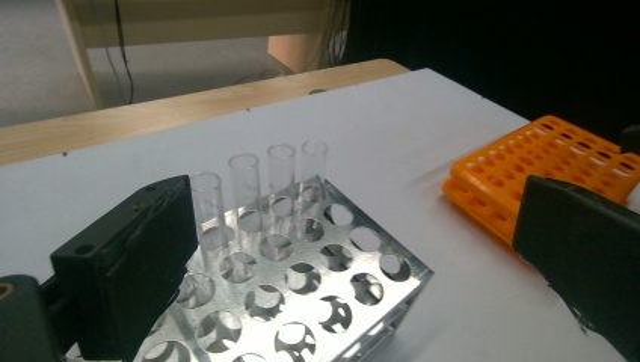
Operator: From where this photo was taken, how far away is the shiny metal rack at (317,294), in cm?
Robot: 16.2 centimetres.
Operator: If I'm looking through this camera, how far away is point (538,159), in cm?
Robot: Its depth is about 35.0 centimetres.
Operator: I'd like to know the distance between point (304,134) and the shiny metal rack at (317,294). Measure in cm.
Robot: The distance is about 26.5 centimetres.
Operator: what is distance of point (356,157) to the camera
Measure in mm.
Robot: It's 383 millimetres away.
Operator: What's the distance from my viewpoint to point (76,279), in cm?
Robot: That's 5.5 centimetres.
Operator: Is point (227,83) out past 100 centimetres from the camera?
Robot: yes
